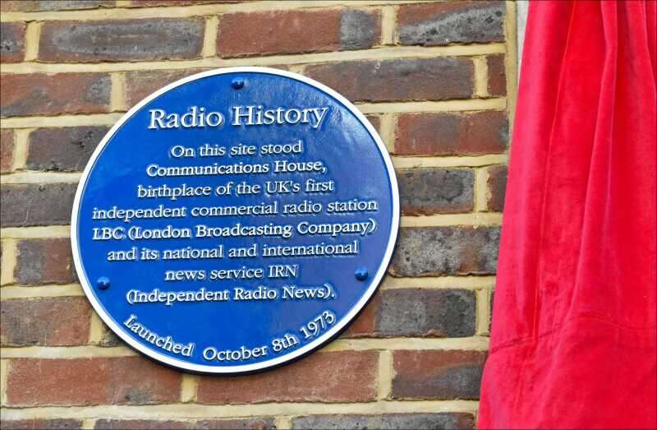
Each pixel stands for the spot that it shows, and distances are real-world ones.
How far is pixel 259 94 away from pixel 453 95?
1.25 feet

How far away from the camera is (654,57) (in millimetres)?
2377

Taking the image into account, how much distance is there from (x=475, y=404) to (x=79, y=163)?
918 millimetres

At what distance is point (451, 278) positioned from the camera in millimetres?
2525

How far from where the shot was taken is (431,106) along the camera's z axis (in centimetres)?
264

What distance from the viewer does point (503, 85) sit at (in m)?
2.64

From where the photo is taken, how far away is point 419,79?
8.75 feet

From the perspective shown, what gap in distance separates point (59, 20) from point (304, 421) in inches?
39.4

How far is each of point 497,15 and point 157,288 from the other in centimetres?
85

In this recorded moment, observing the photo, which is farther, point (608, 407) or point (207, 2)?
point (207, 2)

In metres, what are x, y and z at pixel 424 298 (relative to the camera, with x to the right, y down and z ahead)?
(0.18, 0.15, 2.52)

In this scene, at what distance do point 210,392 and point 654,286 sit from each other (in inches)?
32.7

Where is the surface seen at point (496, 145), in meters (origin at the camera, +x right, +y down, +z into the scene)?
(0.32, -0.13, 2.60)

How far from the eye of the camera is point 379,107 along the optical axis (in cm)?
265

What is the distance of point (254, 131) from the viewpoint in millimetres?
2670

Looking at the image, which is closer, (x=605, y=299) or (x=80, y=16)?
(x=605, y=299)

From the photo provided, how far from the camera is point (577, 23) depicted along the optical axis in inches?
95.8

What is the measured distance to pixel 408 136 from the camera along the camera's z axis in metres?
2.62

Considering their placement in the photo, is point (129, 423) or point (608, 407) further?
point (129, 423)

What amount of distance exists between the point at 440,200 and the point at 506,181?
0.13m

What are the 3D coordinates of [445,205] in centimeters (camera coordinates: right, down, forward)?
(22, -2, 257)
